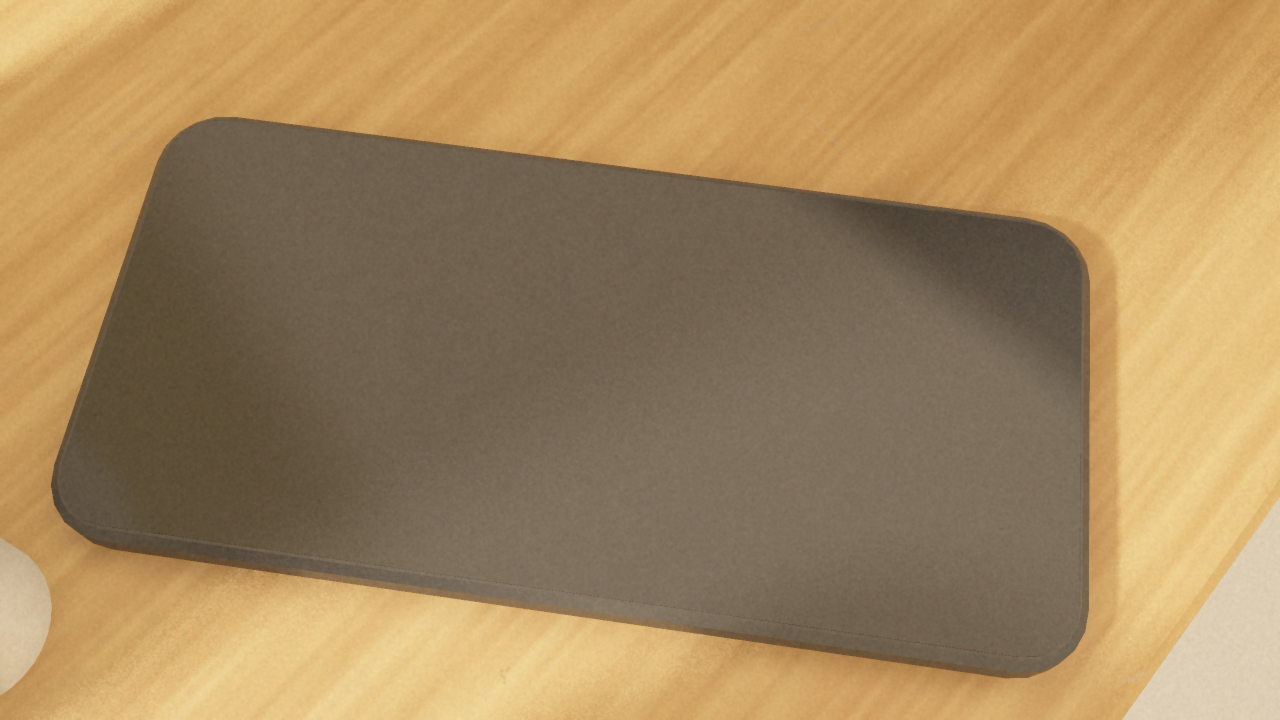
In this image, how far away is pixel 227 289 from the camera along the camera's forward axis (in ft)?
0.70

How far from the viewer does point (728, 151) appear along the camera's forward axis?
23.6cm

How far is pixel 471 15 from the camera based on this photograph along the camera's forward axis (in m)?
0.25

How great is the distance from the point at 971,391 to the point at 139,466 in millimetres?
132

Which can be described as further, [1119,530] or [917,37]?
[917,37]

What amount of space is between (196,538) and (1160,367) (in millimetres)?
159

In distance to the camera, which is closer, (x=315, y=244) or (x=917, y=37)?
(x=315, y=244)

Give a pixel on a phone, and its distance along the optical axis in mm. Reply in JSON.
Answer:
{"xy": [597, 396], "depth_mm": 208}

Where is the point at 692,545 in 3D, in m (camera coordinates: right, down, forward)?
(0.008, 0.028, 0.198)

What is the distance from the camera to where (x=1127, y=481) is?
21.2cm

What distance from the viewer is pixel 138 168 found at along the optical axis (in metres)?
0.23

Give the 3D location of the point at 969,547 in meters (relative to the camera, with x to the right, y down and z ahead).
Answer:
(0.050, 0.029, 0.198)

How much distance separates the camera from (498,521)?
19.9 cm

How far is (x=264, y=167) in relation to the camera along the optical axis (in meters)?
0.22

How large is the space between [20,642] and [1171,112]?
0.21 m

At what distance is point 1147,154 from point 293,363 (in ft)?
0.51

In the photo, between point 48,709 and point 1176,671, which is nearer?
point 48,709

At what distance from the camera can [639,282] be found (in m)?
0.22
